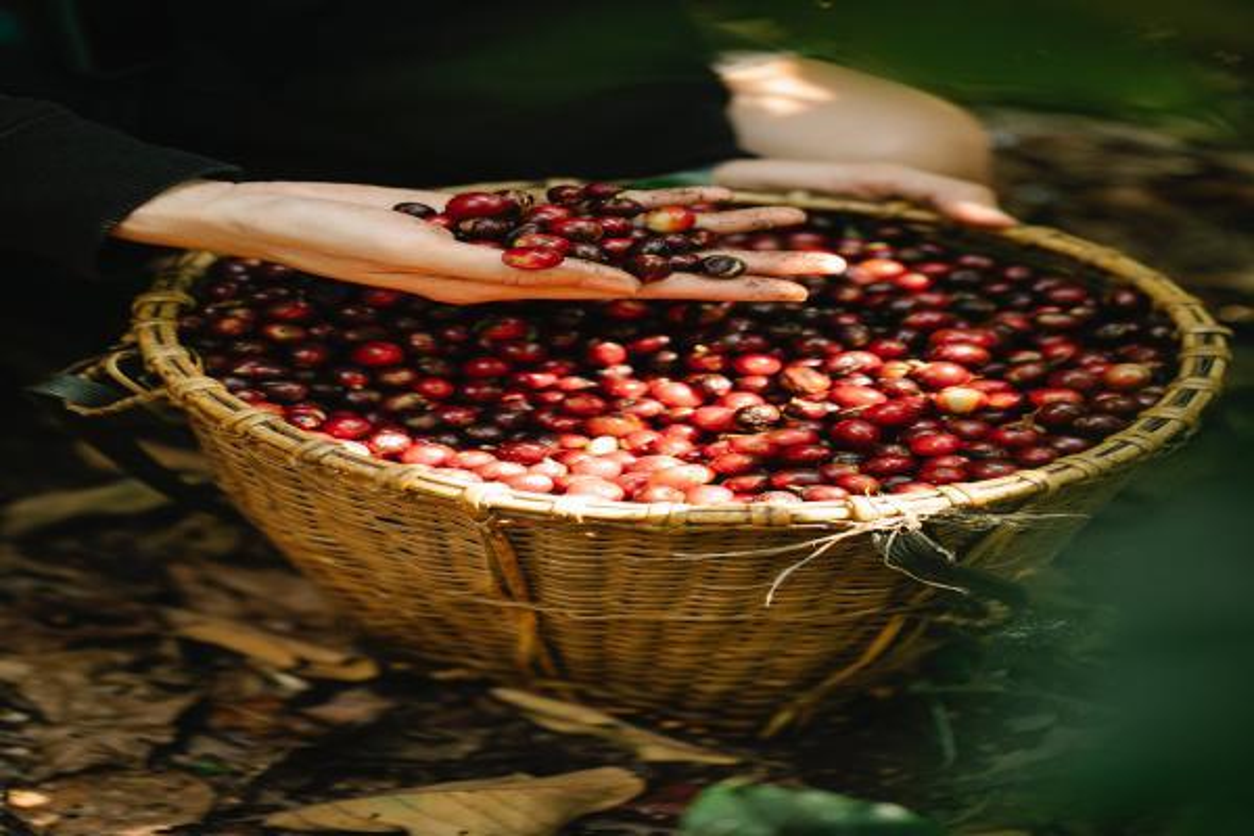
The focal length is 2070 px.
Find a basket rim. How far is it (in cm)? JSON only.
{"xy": [943, 498], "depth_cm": 56.8}
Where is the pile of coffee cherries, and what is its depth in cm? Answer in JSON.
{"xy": [709, 377], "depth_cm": 65.6}
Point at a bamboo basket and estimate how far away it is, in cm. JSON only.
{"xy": [661, 561], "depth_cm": 57.9}
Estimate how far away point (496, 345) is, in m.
0.67
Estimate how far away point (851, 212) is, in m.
0.76
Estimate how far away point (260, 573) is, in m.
0.76
